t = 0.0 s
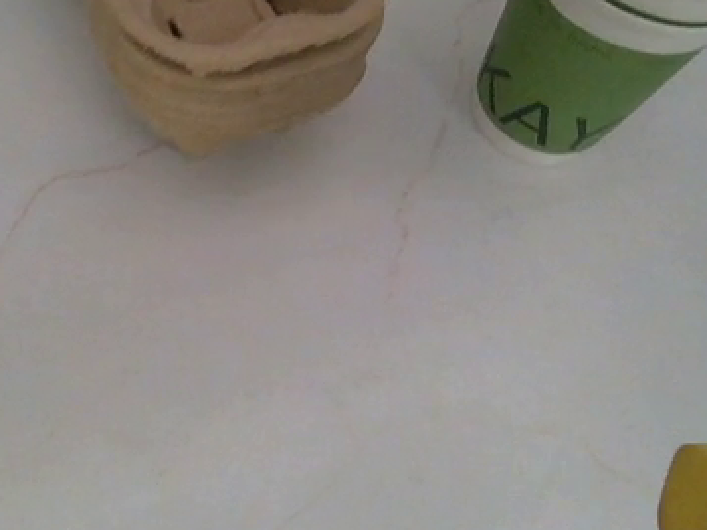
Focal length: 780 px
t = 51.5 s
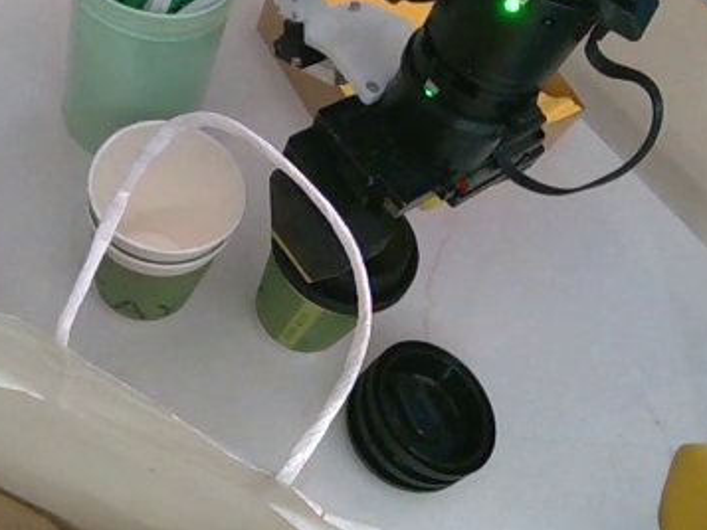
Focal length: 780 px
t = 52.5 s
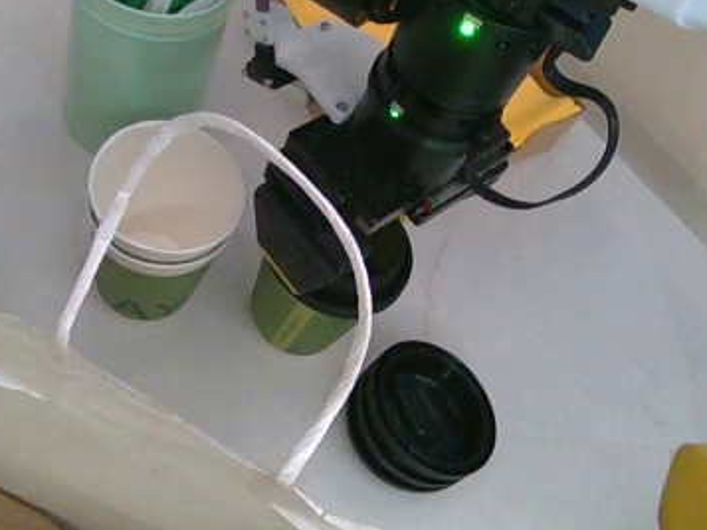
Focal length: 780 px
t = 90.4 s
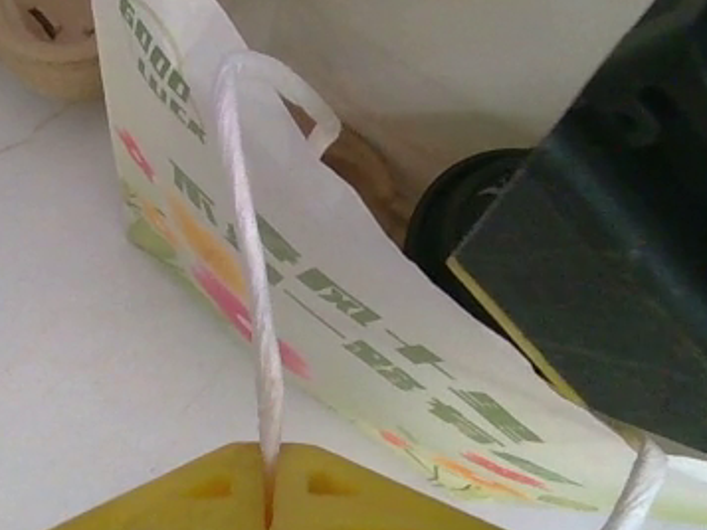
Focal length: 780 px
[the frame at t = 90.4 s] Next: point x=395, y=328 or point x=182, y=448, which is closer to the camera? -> point x=395, y=328
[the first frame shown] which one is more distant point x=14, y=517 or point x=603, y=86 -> point x=603, y=86
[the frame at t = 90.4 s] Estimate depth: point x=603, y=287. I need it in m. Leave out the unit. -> 0.106
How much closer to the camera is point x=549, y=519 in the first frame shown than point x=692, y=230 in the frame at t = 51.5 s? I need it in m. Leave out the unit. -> 0.436
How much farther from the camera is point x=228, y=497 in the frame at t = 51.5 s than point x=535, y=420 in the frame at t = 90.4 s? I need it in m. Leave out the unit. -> 0.102
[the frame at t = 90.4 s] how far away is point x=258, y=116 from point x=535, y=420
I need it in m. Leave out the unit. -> 0.093
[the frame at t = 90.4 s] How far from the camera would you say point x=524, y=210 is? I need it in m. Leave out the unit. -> 0.105
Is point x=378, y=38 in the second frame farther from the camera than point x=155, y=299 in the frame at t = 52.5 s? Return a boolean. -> False
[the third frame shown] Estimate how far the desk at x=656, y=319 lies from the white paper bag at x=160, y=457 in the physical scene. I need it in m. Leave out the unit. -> 0.505
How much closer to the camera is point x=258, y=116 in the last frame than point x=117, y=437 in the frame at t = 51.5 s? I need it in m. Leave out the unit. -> 0.127
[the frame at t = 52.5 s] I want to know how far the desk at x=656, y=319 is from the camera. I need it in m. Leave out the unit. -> 0.671
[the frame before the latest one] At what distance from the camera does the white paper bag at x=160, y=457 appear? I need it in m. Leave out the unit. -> 0.275
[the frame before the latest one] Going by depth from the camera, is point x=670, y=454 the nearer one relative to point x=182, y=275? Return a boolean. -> False
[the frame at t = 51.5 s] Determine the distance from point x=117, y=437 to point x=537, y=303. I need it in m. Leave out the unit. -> 0.429
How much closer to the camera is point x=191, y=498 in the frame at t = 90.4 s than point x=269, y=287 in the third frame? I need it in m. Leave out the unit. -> 0.407
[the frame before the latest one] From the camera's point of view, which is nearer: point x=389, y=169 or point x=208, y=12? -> point x=389, y=169
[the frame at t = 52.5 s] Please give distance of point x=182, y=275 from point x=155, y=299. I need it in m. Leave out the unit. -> 0.040
